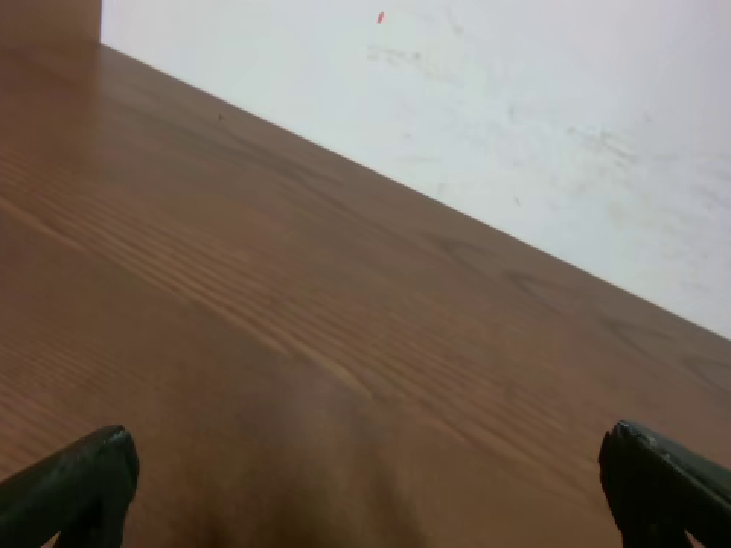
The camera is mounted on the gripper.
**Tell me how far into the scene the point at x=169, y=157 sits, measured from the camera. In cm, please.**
approx. 48.8 cm

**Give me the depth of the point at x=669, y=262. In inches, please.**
approx. 22.9 in

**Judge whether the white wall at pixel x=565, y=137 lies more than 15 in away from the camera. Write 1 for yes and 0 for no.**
1

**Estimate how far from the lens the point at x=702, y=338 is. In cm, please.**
approx. 57.8 cm

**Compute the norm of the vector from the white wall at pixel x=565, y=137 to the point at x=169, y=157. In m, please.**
approx. 0.424 m

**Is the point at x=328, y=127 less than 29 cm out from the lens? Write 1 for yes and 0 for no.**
0

